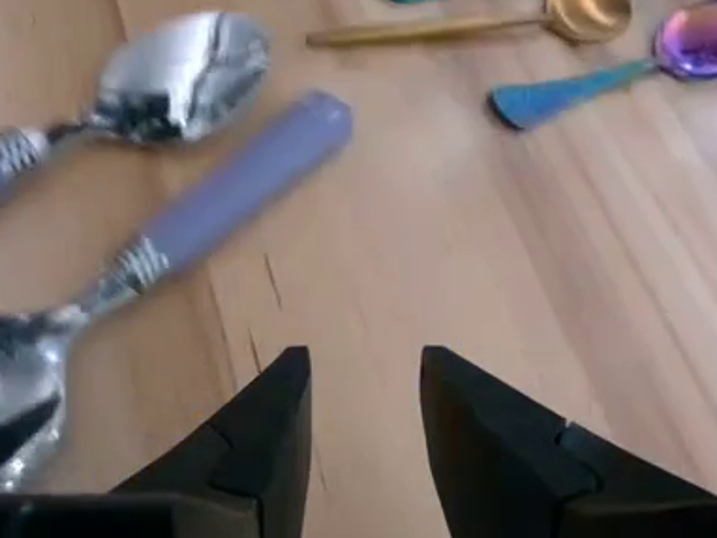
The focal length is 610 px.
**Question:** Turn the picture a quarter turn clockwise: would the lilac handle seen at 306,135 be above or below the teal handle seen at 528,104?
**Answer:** Above

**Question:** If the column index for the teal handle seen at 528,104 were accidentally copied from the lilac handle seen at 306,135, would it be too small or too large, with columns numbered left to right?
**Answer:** Too small

